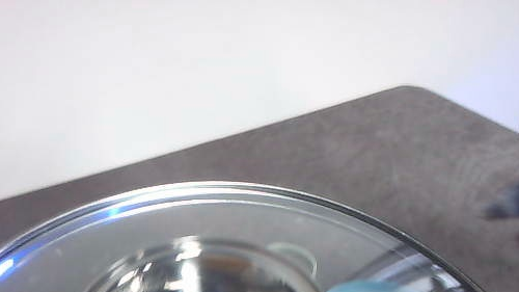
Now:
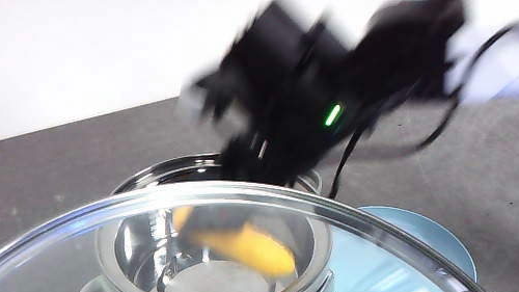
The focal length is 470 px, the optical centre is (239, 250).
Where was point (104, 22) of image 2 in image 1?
[83, 87]
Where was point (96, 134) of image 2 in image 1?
[75, 199]
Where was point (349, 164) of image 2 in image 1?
hidden
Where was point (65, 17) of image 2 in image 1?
[42, 83]
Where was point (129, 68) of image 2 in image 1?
[110, 130]
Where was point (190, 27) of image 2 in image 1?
[172, 89]
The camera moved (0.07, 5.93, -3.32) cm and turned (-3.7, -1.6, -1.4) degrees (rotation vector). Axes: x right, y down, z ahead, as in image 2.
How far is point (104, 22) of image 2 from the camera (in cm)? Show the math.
In image 1: (83, 87)
Lens distortion: small
Corrected for the turn = (83, 87) rotated by (3.7, 1.6, 1.4) degrees = (98, 50)
Shift in y = 50 − 22 = 28 px
Pixels from centre = 50 − 250 = -200 px
Depth = (focal length × move down − pixels from centre × move ahead) / shift = (470 × 5.93 − (-200) × (-3.32)) / 28 = (2787.1 − 664) / 28 = 2123.1 / 28 = 75.8 cm
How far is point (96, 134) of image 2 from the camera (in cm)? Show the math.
In image 1: (75, 199)
Lens distortion: small
Corrected for the turn = (75, 199) rotated by (3.7, 1.6, 1.4) degrees = (90, 165)
Shift in y = 165 − 134 = 31 px
Pixels from centre = 165 − 250 = -85 px
Depth = (focal length × move down − pixels from centre × move ahead) / shift = (470 × 5.93 − (-85) × (-3.32)) / 31 = (2787.1 − 282.2) / 31 = 2504.9 / 31 = 80.8 cm
